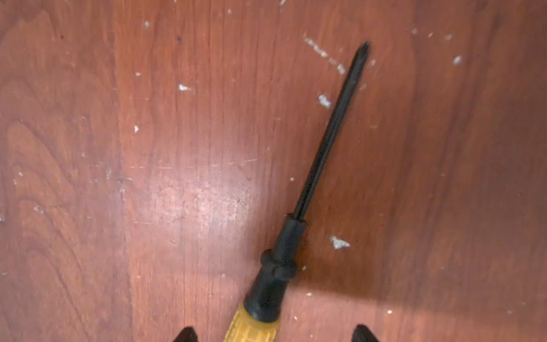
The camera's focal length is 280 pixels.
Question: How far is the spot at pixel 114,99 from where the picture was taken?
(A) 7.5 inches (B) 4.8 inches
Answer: B

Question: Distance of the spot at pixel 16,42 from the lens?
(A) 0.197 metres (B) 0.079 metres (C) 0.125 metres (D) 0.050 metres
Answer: C

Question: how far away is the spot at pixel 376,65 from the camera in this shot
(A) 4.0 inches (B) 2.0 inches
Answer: A

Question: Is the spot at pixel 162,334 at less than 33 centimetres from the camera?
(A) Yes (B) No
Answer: A

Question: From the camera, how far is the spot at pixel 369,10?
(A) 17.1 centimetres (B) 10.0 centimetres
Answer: B

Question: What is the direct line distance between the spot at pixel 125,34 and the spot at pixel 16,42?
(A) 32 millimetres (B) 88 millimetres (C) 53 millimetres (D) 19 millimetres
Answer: C

